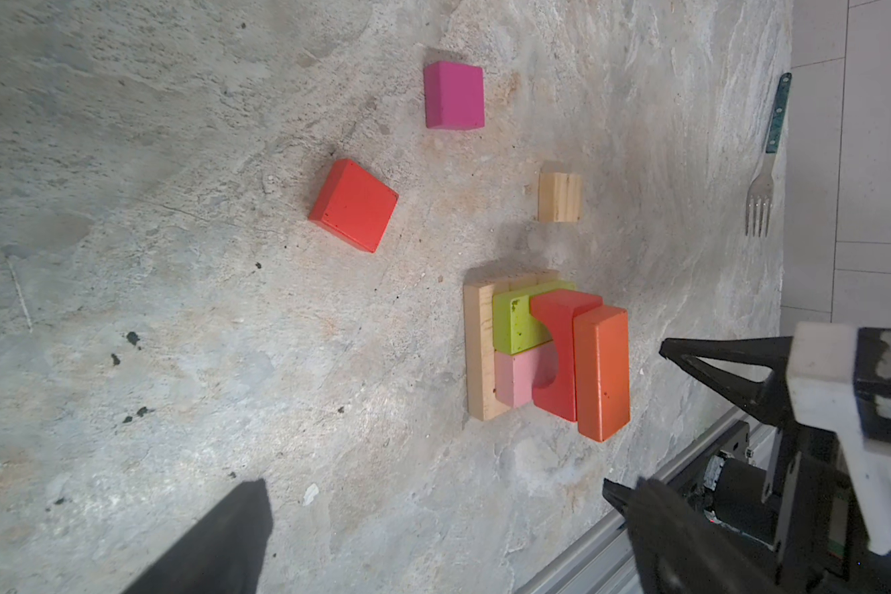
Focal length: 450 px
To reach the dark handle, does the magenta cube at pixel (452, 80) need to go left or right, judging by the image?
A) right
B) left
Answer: A
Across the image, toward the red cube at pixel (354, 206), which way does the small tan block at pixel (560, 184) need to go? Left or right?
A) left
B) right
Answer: A
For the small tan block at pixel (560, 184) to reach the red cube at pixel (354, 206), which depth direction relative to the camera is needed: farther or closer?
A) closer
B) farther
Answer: A
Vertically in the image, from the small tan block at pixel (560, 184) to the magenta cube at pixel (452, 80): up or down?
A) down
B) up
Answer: B
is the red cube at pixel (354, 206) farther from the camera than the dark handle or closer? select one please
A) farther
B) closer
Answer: B
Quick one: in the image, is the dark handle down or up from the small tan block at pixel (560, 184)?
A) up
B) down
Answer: A
